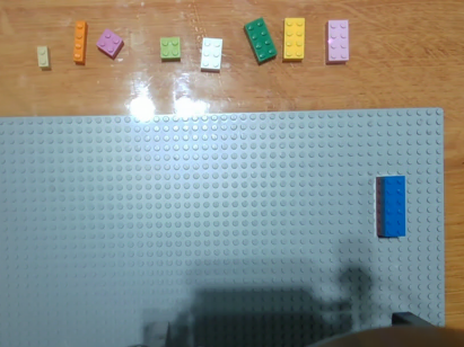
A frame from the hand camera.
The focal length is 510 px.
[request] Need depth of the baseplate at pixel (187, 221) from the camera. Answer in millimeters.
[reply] ~424 millimeters
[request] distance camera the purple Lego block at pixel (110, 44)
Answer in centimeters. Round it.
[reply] ~41 centimeters
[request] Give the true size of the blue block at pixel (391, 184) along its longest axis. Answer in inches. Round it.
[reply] ~2 inches
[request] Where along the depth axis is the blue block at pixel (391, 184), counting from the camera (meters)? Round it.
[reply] ~0.41 meters
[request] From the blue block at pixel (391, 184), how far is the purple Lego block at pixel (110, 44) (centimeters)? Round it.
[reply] ~25 centimeters
